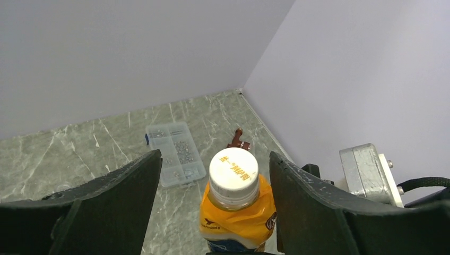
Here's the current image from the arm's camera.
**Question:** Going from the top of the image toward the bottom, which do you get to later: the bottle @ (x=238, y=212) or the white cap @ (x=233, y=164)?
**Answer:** the bottle

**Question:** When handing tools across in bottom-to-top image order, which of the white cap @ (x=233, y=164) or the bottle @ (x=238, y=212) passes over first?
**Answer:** the bottle

